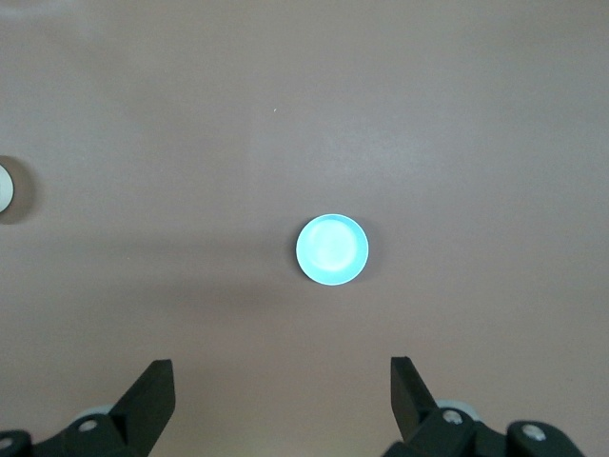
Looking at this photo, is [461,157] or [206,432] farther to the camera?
[206,432]

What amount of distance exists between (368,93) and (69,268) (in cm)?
61.9

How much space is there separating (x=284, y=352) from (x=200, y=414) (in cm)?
20.5

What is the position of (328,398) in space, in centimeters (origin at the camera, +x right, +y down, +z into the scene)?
(4.1, 31.9, 69.5)

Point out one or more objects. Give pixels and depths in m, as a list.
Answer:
- white bowl (4, 187): 0.627 m
- blue bowl (332, 248): 0.654 m

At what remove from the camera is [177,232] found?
0.66 metres

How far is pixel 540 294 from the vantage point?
0.67 metres

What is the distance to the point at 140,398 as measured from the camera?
12.0 centimetres

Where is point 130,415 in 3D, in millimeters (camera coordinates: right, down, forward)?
(-55, 58, 115)

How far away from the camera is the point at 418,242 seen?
65.8cm

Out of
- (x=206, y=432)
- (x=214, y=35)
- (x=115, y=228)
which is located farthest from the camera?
(x=206, y=432)

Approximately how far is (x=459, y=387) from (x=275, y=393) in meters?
0.35

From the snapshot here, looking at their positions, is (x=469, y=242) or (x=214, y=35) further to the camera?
(x=469, y=242)

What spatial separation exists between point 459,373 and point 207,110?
0.66 metres

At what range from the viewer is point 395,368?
143 millimetres

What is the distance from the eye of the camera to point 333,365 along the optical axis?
688mm

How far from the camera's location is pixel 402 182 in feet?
2.12

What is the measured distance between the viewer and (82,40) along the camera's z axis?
61.8cm
